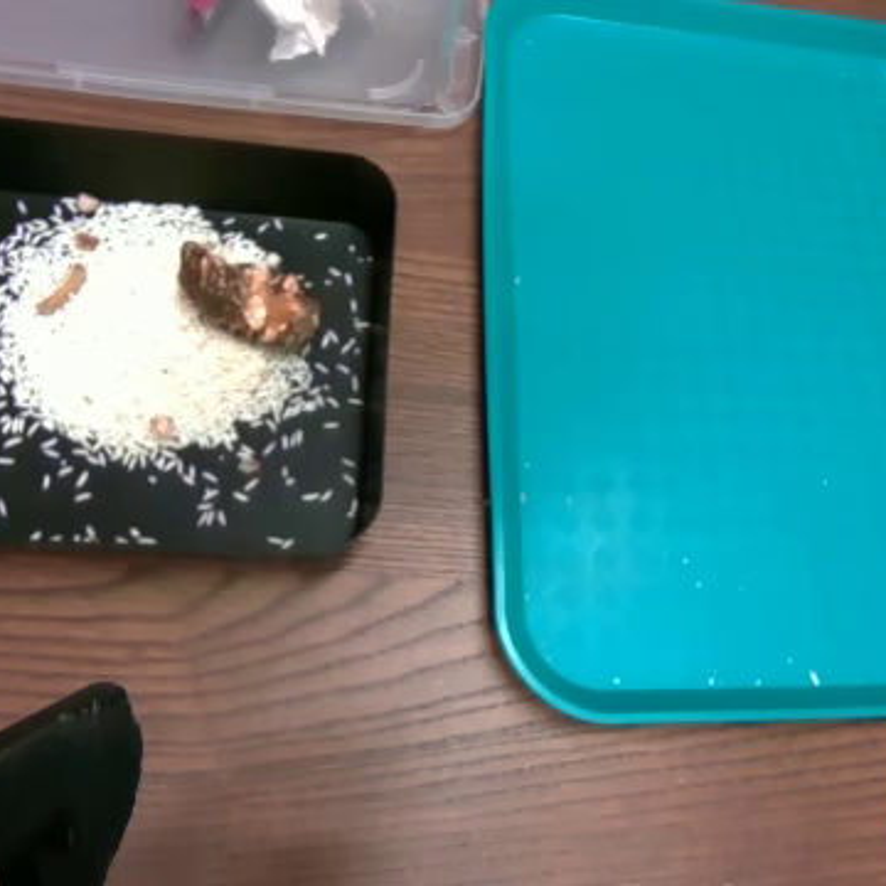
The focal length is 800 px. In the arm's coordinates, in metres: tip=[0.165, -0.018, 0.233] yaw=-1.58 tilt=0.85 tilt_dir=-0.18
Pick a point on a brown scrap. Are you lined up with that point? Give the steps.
Brown scrap: at (257, 303)
Where the gripper would land if it went straight down: (401, 748)
Error right in the image ≈ -0.077 m
Error up in the image ≈ 0.182 m
Image right, in the arm's axes = (cos(yaw), sin(yaw)) = (cos(-1.58), sin(-1.58)) = (-0.009, -1.000)
Image up, in the arm's axes = (-sin(yaw), cos(yaw)) = (1.000, -0.009)
Move = error right × image right + error up × image up = -0.077 × (-0.009, -1.000) + 0.182 × (1.000, -0.009) = (0.183, 0.075) m
Target = tip + move = (0.165, -0.018) + (0.183, 0.075) = (0.348, 0.057) m
Length of the move = √(0.183² + 0.075²) = 0.198 m
Lined up (within 0.02 m)? 0.198 ≥ 0.02, so no
